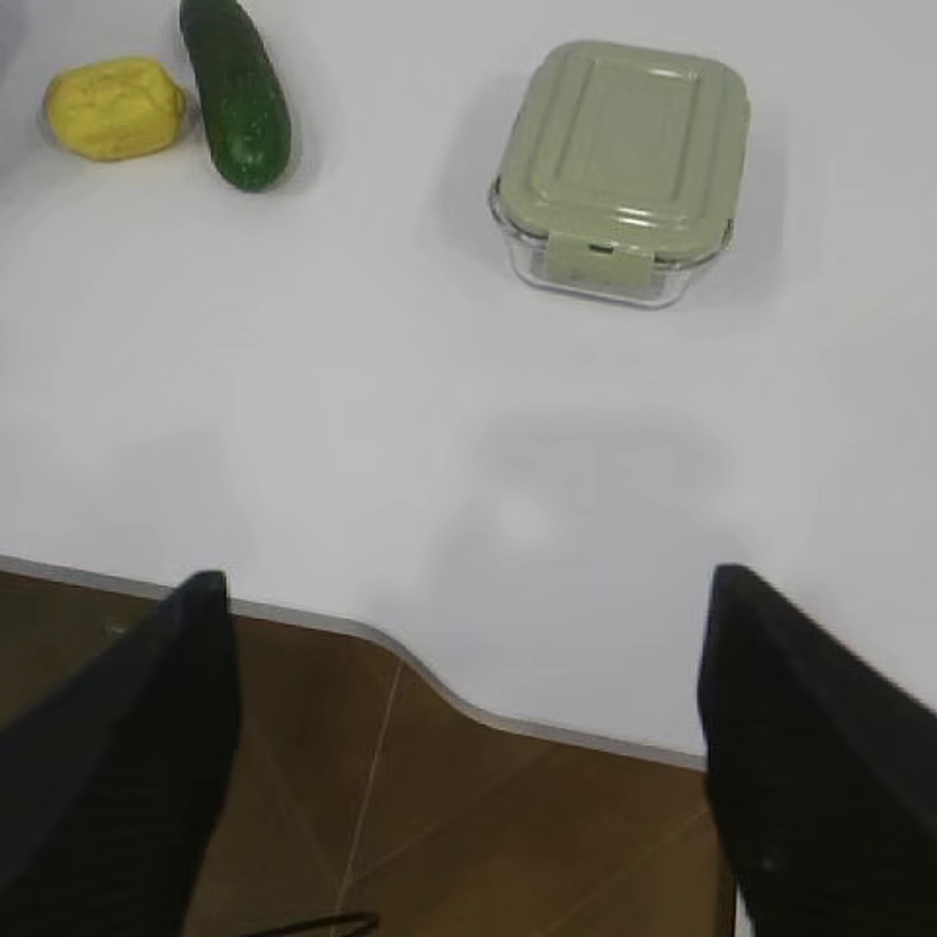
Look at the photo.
Query: the lunch box broader than 160 mm
Result: no
